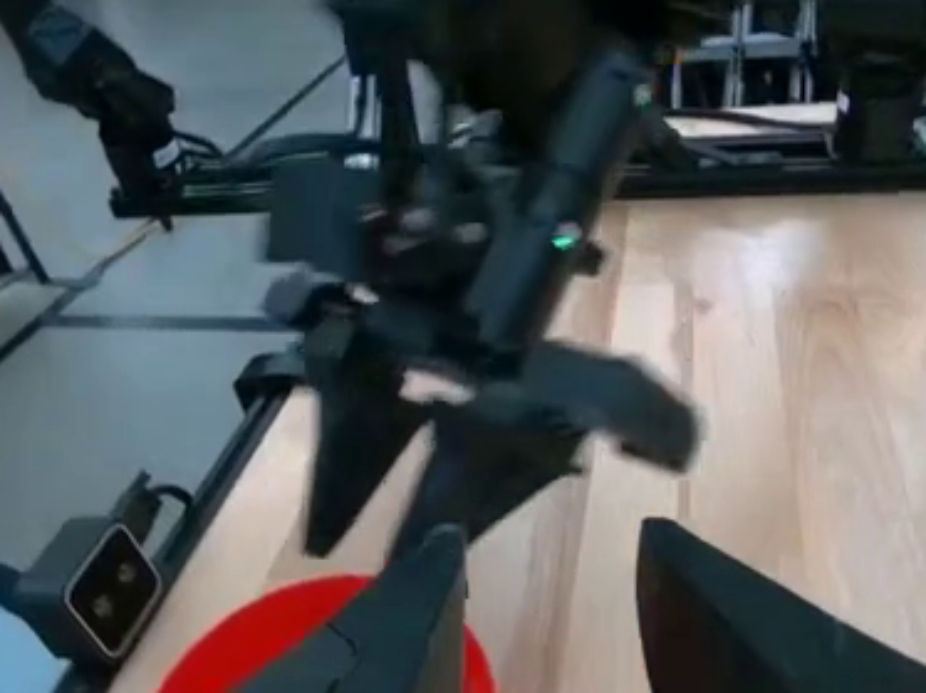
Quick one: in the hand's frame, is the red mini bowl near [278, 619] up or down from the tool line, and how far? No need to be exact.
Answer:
The gripper should go 12 centimeters down.
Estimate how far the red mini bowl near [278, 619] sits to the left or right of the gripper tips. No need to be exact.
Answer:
8 centimeters to the left, approximately.
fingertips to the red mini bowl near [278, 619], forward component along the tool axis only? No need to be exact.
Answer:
16 centimeters along the approach axis.
